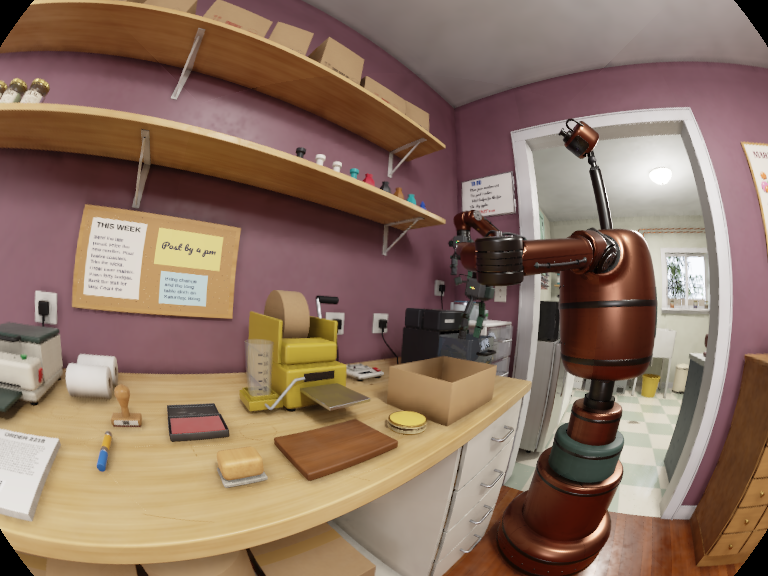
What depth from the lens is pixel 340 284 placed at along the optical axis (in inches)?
40.98

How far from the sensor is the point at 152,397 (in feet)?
1.379

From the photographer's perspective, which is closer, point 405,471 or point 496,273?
point 405,471

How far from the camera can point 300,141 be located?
0.891 metres

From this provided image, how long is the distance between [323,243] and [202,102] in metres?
0.691

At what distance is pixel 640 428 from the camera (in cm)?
146.7

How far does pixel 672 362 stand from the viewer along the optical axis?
2.207 metres

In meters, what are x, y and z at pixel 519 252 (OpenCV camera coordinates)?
(0.264, -0.069, 0.485)

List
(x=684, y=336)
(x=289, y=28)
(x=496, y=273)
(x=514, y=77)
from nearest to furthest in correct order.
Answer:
1. (x=496, y=273)
2. (x=289, y=28)
3. (x=514, y=77)
4. (x=684, y=336)

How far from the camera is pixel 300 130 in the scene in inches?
34.88

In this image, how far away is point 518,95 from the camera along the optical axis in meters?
1.323

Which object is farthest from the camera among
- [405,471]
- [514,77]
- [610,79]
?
[514,77]

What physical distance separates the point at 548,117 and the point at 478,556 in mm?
2267

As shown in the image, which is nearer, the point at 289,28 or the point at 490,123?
the point at 289,28

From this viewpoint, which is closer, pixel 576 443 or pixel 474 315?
pixel 576 443

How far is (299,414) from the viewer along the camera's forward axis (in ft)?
1.724

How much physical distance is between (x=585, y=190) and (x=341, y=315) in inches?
128.18

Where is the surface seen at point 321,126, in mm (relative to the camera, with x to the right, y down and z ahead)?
(-252, -650, 949)

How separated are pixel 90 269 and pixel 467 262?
992 mm

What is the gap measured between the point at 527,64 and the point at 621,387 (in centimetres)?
366.3

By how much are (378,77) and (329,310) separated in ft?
4.037

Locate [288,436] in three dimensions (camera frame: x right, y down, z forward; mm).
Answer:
(-161, 251, 395)

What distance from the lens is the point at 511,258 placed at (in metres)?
0.481
